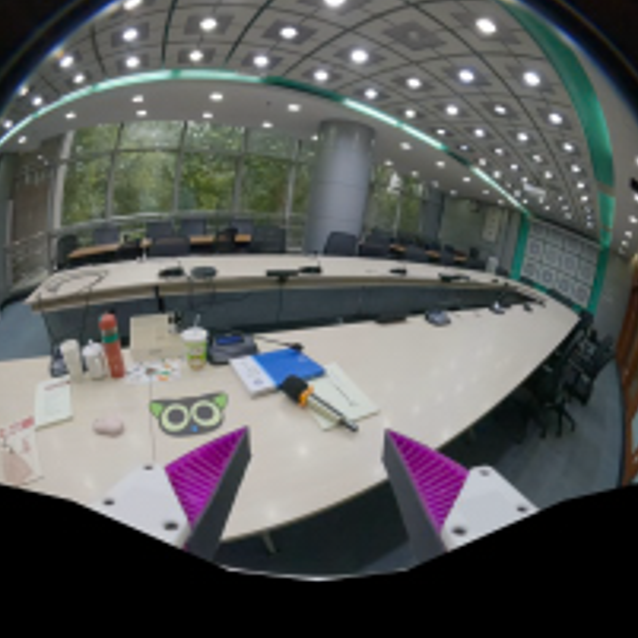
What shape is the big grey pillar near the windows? It is a tall, round cylinder.
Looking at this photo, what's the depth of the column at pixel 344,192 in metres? approx. 4.18 m
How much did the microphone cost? Can't tell from the photo.
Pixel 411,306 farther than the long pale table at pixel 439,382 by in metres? approx. 2.58 m
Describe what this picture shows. A wide fisheye view of a conference room with long pale tables, dark chairs and big windows, with a gripper's two purple-lined fingers reaching toward a table scattered with papers, a bottle, a cup and a microphone.
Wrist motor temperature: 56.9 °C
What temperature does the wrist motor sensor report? 56.9 °C
